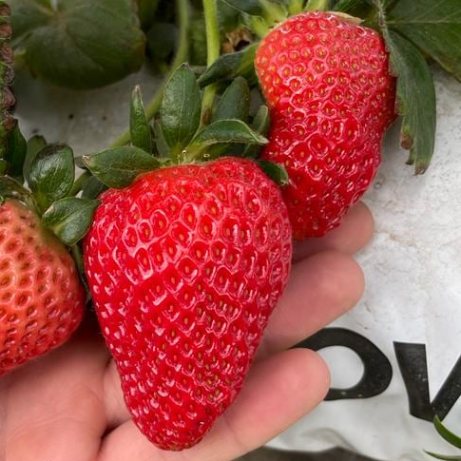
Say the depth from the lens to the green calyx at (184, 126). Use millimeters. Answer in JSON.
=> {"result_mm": 275}
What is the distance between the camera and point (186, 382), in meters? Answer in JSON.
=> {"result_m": 0.276}
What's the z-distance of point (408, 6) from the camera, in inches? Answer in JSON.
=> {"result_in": 12.2}
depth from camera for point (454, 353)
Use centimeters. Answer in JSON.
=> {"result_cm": 32.7}
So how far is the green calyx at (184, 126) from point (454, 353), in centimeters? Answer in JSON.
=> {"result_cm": 10.6}
